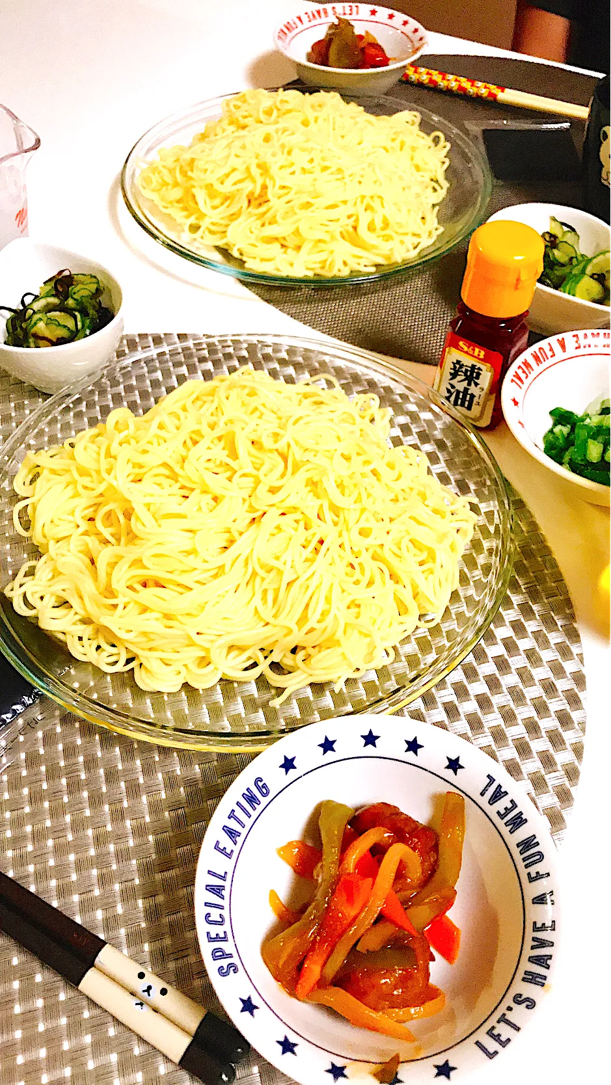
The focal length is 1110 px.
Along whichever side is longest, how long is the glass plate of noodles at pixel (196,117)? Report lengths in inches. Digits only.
9.0
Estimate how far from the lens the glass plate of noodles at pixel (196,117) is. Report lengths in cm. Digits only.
74.1
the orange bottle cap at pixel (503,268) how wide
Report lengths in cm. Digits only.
3.3
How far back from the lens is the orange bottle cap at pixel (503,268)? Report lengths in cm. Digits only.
49.7
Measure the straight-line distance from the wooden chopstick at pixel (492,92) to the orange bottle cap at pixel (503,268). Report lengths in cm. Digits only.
34.1
